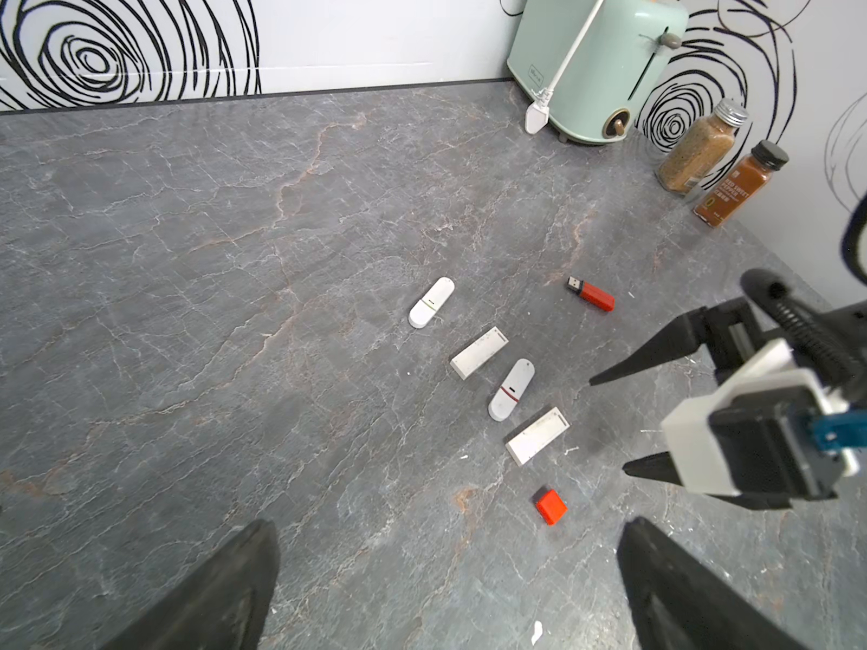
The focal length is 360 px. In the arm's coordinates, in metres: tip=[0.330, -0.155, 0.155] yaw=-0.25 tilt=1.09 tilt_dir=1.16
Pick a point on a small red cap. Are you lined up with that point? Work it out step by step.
Small red cap: at (549, 506)
Where the gripper would land if it went straight down: (374, 568)
Offset right in the picture ~ 0.118 m
Offset up in the picture ~ 0.035 m
Picture right, in the arm's axes = (cos(yaw), sin(yaw)) = (cos(-0.25), sin(-0.25)) = (0.969, -0.247)
Picture up, in the arm's axes = (-sin(yaw), cos(yaw)) = (0.247, 0.969)
Move = offset right * picture right + offset up * picture up = 0.118 * (0.969, -0.247) + 0.035 * (0.247, 0.969) = (0.123, 0.005) m
Target = tip + move = (0.330, -0.155) + (0.123, 0.005) = (0.453, -0.150) m
Distance to move = sqrt(0.123**2 + 0.005**2) = 0.123 m
Lined up (within 0.02 m)? 0.123 >= 0.02, so no
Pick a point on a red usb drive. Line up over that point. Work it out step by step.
Red usb drive: at (593, 294)
Where the gripper would land if it went straight down: (374, 568)
Offset right in the picture ~ 0.200 m
Offset up in the picture ~ 0.230 m
Picture right, in the arm's axes = (cos(yaw), sin(yaw)) = (cos(-0.25), sin(-0.25)) = (0.969, -0.247)
Picture up, in the arm's axes = (-sin(yaw), cos(yaw)) = (0.247, 0.969)
Move = offset right * picture right + offset up * picture up = 0.200 * (0.969, -0.247) + 0.230 * (0.247, 0.969) = (0.251, 0.173) m
Target = tip + move = (0.330, -0.155) + (0.251, 0.173) = (0.581, 0.018) m
Distance to move = sqrt(0.251**2 + 0.173**2) = 0.305 m
Already lined up (within 0.02 m)? 0.305 >= 0.02, so no
